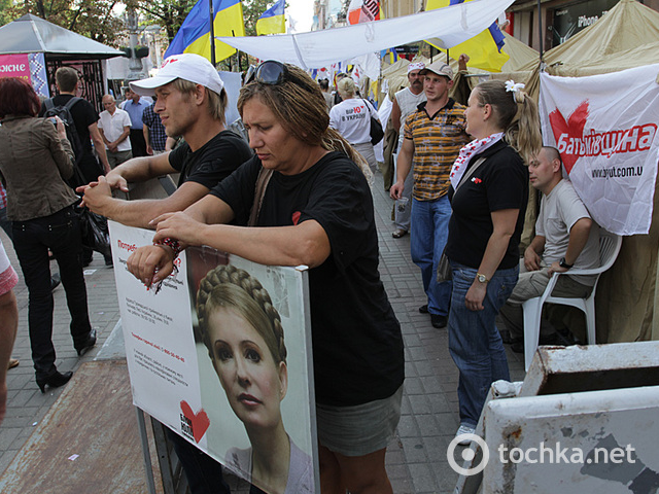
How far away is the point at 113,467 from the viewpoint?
281 centimetres

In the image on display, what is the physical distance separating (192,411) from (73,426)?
1550mm

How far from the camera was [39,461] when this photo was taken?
280cm

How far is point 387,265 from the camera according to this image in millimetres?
6504

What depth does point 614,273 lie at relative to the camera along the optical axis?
3.89 metres

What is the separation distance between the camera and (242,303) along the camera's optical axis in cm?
155

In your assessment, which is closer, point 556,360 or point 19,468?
point 556,360

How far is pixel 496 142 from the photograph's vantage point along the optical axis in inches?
114

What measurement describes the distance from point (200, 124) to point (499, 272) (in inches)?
67.4

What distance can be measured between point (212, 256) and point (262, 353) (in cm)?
31

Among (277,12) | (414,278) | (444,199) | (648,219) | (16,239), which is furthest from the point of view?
(277,12)

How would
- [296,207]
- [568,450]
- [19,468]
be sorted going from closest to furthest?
[568,450], [296,207], [19,468]

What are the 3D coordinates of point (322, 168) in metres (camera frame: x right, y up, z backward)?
(-0.02, 0.25, -1.75)

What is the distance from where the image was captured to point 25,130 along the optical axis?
149 inches

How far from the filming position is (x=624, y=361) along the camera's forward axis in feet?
3.83

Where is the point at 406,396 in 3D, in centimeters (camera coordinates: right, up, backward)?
(52, -102, -377)

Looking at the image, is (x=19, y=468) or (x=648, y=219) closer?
(x=19, y=468)

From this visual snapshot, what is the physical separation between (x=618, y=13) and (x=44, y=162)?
4.95 m

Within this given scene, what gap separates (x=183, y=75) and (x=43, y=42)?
11.1m

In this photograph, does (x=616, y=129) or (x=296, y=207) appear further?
(x=616, y=129)

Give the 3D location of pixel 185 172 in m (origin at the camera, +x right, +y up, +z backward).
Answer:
(-0.64, 0.33, -2.44)

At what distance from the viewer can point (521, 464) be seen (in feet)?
3.40

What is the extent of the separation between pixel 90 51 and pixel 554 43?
10421 millimetres
